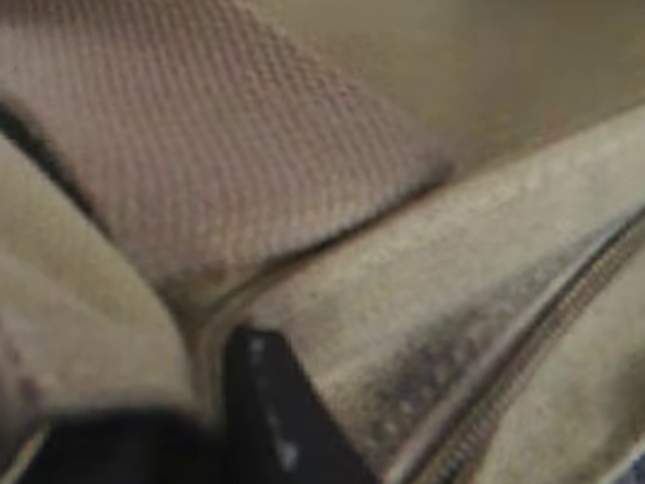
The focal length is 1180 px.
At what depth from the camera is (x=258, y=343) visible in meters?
0.114

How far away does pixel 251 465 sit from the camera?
94 mm

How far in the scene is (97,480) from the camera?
0.291 feet

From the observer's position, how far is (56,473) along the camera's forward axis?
0.089 metres

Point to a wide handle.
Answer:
(169, 87)
